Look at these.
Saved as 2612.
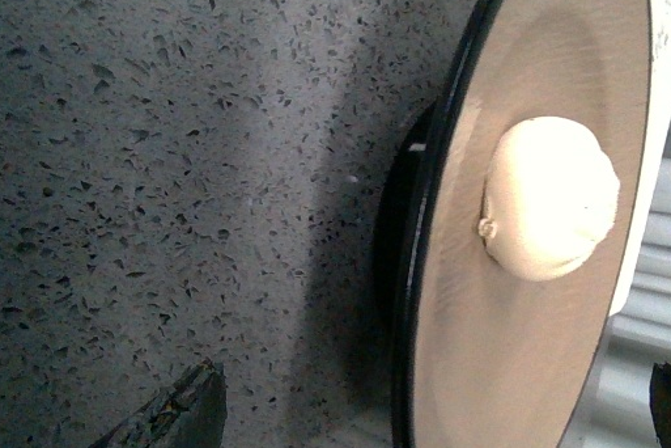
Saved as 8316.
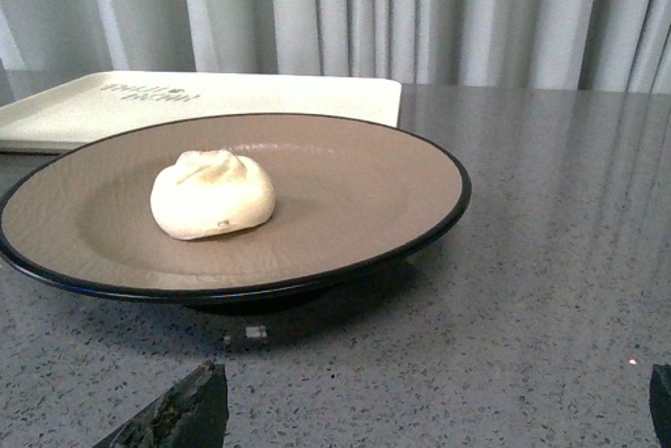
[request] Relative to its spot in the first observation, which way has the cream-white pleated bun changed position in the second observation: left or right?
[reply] left
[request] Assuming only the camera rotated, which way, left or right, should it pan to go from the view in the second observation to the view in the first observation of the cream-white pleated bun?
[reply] left
